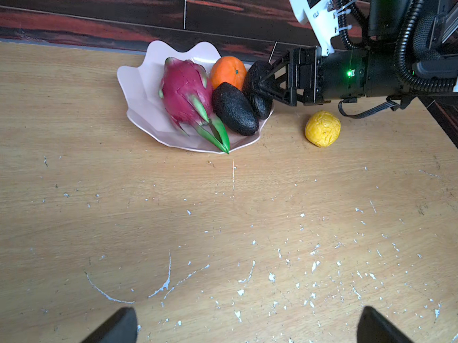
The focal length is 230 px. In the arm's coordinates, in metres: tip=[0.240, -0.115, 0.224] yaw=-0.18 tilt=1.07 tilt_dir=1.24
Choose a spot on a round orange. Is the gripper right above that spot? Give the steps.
Round orange: at (228, 71)
Where the gripper would land: (191, 337)
Gap right in the picture ≈ 0.012 m
Gap up in the picture ≈ 0.339 m
Picture right, in the arm's axes = (cos(yaw), sin(yaw)) = (cos(-0.18), sin(-0.18)) = (0.984, -0.179)
Picture up, in the arm's axes = (-sin(yaw), cos(yaw)) = (0.179, 0.984)
Move = gap right · picture right + gap up · picture up = 0.012 · (0.984, -0.179) + 0.339 · (0.179, 0.984) = (0.072, 0.331) m
New position = tip + move = (0.240, -0.115) + (0.072, 0.331) = (0.312, 0.216) m
Length of the move = √(0.072² + 0.331²) = 0.339 m
Lined up (within 0.02 m)? 0.339 ≥ 0.02, so no
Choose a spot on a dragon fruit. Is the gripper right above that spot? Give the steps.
Dragon fruit: at (185, 86)
Where the gripper would land: (191, 337)
Gap right in the picture ≈ -0.050 m
Gap up in the picture ≈ 0.291 m
Picture right, in the arm's axes = (cos(yaw), sin(yaw)) = (cos(-0.18), sin(-0.18)) = (0.984, -0.179)
Picture up, in the arm's axes = (-sin(yaw), cos(yaw)) = (0.179, 0.984)
Move = gap right · picture right + gap up · picture up = -0.050 · (0.984, -0.179) + 0.291 · (0.179, 0.984) = (0.003, 0.295) m
New position = tip + move = (0.240, -0.115) + (0.003, 0.295) = (0.243, 0.180) m
Length of the move = √(0.003² + 0.295²) = 0.295 m
Lined up (within 0.02 m)? 0.295 ≥ 0.02, so no
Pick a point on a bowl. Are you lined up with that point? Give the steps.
Bowl: at (140, 78)
Where the gripper would land: (191, 337)
Gap right in the picture ≈ -0.124 m
Gap up in the picture ≈ 0.330 m
Picture right, in the arm's axes = (cos(yaw), sin(yaw)) = (cos(-0.18), sin(-0.18)) = (0.984, -0.179)
Picture up, in the arm's axes = (-sin(yaw), cos(yaw)) = (0.179, 0.984)
Move = gap right · picture right + gap up · picture up = -0.124 · (0.984, -0.179) + 0.330 · (0.179, 0.984) = (-0.063, 0.347) m
New position = tip + move = (0.240, -0.115) + (-0.063, 0.347) = (0.177, 0.232) m
Length of the move = √((-0.063)² + 0.347²) = 0.353 m
Lined up (within 0.02 m)? 0.353 ≥ 0.02, so no
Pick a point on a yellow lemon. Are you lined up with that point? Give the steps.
Yellow lemon: at (323, 125)
Where the gripper would land: (191, 337)
Gap right in the picture ≈ 0.209 m
Gap up in the picture ≈ 0.324 m
Picture right, in the arm's axes = (cos(yaw), sin(yaw)) = (cos(-0.18), sin(-0.18)) = (0.984, -0.179)
Picture up, in the arm's axes = (-sin(yaw), cos(yaw)) = (0.179, 0.984)
Move = gap right · picture right + gap up · picture up = 0.209 · (0.984, -0.179) + 0.324 · (0.179, 0.984) = (0.264, 0.281) m
New position = tip + move = (0.240, -0.115) + (0.264, 0.281) = (0.504, 0.166) m
Length of the move = √(0.264² + 0.281²) = 0.386 m
Lined up (within 0.02 m)? 0.386 ≥ 0.02, so no
